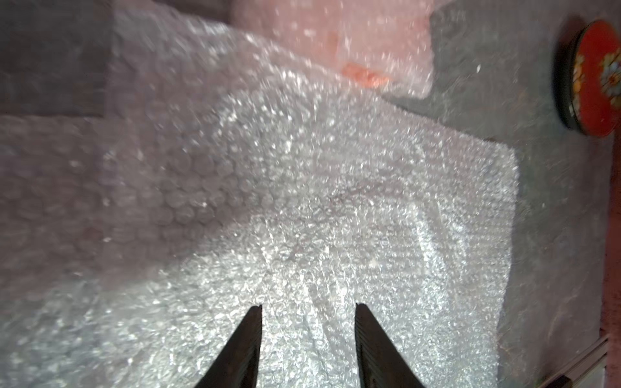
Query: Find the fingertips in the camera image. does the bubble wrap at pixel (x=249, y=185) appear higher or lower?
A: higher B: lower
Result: A
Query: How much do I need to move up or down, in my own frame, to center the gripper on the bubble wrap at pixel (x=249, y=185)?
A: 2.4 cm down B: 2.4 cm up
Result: B
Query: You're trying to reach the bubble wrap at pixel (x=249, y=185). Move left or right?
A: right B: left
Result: B
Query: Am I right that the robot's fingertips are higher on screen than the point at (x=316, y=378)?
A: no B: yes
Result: B
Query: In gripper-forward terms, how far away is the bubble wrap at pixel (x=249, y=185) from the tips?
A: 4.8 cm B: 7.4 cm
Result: B
